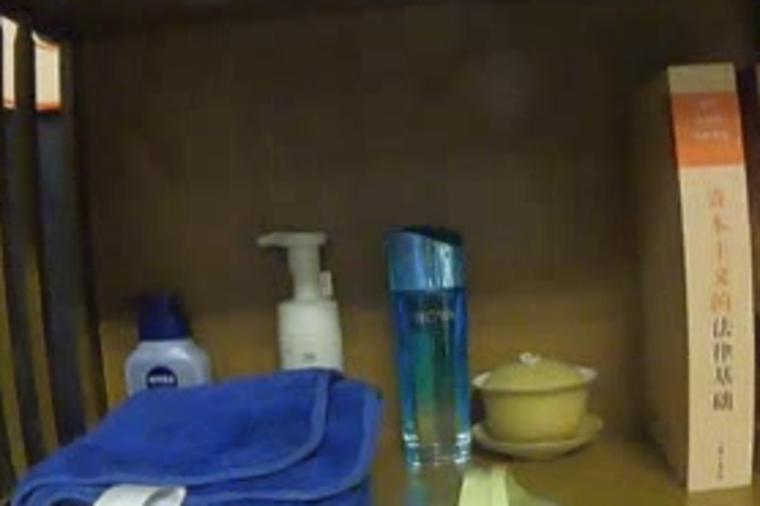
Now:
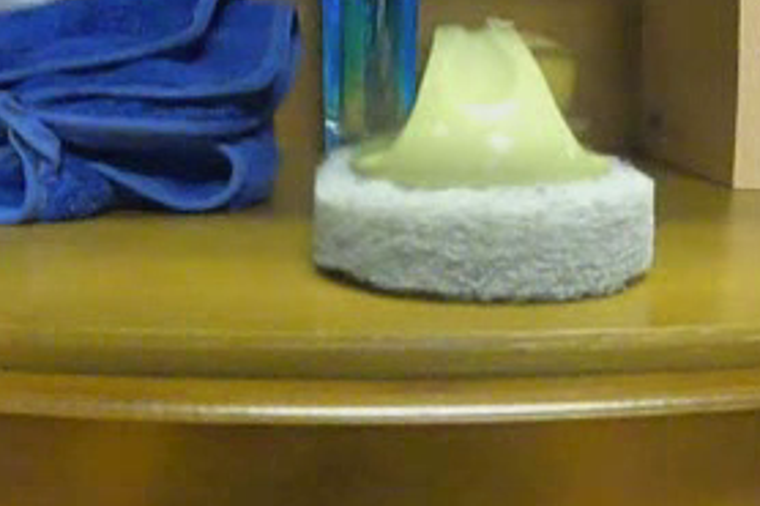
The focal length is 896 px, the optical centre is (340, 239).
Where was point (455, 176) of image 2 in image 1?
out of view
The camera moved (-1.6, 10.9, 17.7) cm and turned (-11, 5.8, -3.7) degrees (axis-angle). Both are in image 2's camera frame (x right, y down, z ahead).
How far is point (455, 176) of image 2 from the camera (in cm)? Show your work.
In image 1: out of view, so can't triangulate
Depth by eye ≈ 18.3 cm
